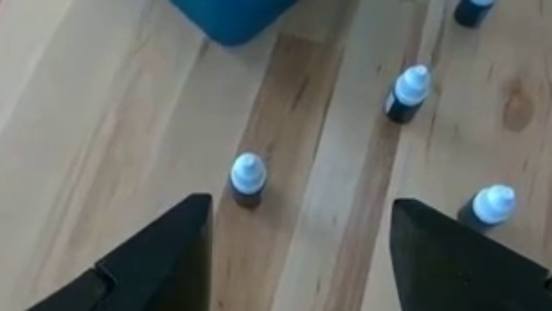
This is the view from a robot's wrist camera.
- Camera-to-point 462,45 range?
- 369 mm
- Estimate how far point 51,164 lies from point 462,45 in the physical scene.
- 260 mm
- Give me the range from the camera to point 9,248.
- 307 mm
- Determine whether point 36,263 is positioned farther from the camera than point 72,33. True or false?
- false
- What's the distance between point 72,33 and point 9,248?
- 137 mm
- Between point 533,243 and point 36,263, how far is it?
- 267 mm
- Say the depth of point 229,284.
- 306 mm
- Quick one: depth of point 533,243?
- 323 mm
